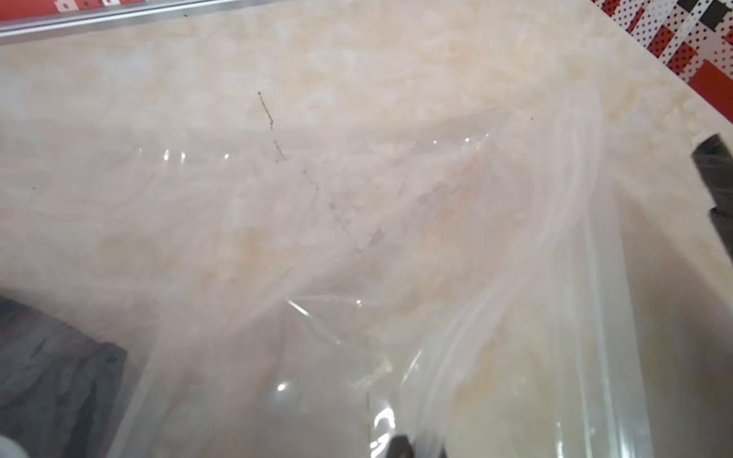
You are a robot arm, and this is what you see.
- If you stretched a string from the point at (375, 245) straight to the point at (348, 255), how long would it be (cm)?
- I'd say 1.7 centimeters.
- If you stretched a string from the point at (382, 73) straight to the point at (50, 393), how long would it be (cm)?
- I'd say 26.3 centimeters.
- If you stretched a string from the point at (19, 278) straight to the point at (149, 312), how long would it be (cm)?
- I'd say 6.5 centimeters.
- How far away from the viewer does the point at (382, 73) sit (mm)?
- The point at (382, 73) sits about 301 millimeters away.
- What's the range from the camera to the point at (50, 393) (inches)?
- I'd say 7.0 inches.
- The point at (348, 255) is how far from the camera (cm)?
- Estimated at 21.8 centimeters.
